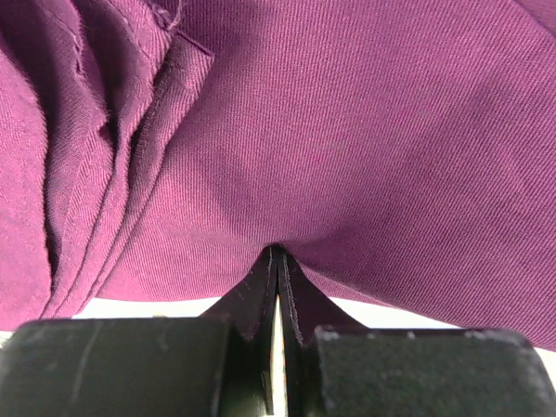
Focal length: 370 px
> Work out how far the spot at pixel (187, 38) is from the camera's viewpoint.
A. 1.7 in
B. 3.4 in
B
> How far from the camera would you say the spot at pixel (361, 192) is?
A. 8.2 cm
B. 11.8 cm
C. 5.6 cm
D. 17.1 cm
B
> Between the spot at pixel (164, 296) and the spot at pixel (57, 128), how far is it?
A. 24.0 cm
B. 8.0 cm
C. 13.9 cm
B
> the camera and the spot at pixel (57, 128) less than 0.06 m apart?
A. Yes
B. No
B
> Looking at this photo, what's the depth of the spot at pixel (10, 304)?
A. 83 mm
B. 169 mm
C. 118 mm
B
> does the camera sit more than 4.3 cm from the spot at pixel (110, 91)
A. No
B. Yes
B
